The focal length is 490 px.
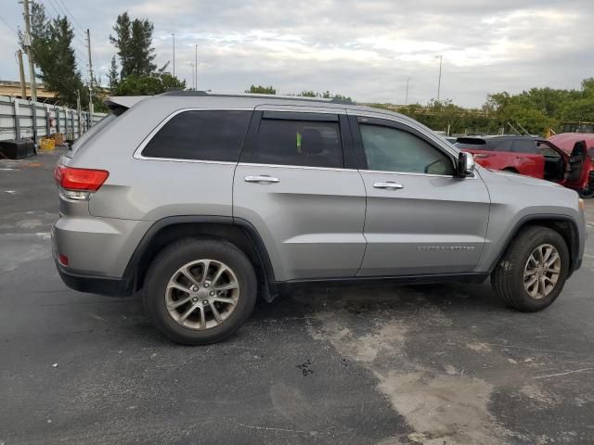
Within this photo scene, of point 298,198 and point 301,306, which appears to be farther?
point 301,306

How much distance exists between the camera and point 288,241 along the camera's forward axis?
12.1 ft

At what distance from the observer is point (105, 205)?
132 inches

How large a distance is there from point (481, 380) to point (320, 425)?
125 centimetres

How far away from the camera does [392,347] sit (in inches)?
151

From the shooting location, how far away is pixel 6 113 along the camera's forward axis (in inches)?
758

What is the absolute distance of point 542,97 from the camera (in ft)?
203

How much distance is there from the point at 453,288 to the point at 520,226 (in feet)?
3.94

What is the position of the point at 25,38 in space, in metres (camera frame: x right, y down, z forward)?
(-20.86, -14.16, 38.00)

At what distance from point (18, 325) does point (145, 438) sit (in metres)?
1.98

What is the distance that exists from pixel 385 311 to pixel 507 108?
53.5 m

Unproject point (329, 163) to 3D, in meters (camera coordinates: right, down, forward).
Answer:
(0.25, -0.46, 3.82)

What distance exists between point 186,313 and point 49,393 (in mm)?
994

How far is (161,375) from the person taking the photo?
3.29m

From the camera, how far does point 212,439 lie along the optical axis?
8.72 ft

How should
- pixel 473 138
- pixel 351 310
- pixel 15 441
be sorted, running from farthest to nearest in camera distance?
pixel 473 138, pixel 351 310, pixel 15 441

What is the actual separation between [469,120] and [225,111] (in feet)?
187

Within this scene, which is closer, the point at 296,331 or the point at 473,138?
the point at 296,331

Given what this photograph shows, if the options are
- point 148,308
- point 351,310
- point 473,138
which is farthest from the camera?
point 473,138

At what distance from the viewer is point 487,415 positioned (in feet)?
9.70

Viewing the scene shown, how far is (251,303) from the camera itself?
3.74m

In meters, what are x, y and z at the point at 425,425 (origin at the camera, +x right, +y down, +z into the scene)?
(0.74, 1.17, 2.84)

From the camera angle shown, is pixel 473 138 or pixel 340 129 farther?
pixel 473 138
